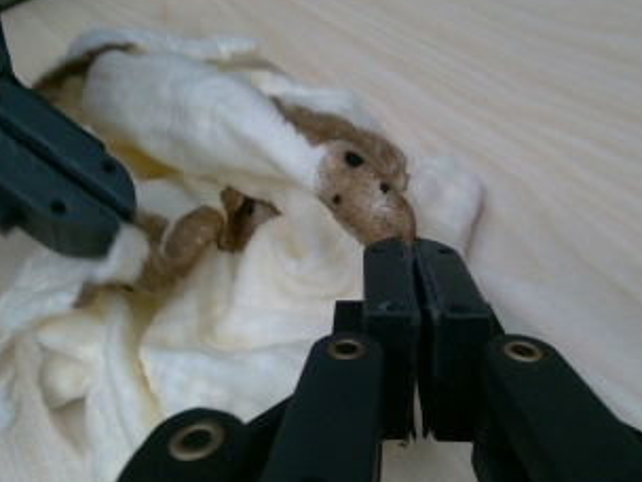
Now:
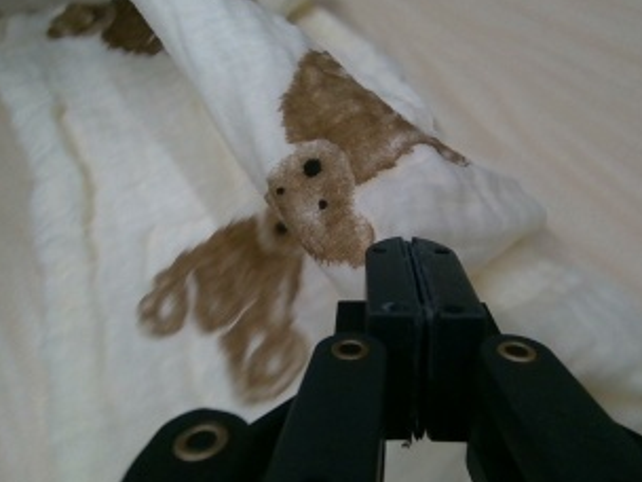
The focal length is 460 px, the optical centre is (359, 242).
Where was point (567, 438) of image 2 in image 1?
on the gripper
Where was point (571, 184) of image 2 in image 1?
[641, 314]
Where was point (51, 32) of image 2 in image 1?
hidden
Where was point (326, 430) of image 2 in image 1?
on the gripper
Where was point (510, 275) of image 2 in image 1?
hidden
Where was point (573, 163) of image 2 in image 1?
[639, 283]
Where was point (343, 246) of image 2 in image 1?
hidden
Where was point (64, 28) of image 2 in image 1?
hidden
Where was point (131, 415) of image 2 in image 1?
out of view
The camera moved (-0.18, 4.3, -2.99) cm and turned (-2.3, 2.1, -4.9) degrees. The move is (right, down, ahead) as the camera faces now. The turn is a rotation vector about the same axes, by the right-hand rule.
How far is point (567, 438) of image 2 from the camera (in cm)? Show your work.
In image 1: it moves with the camera, so can't triangulate
Depth ≈ 5.2 cm
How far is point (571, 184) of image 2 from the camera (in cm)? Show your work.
In image 1: (641, 314)
Lens distortion: small
Without the rotation = (641, 314) rotated by (2.3, -2.1, 4.9) degrees = (610, 316)
Parallax in y = 316 - 184 = 132 px
Pixels from centre = 316 - 242 = 74 px
Depth = (focal length × move down - pixels from centre × move ahead) / parallax = (460 × 4.3 - 74 × (-2.99)) / 132 = (1978 - (-221.26)) / 132 = 2199.26 / 132 = 16.7 cm
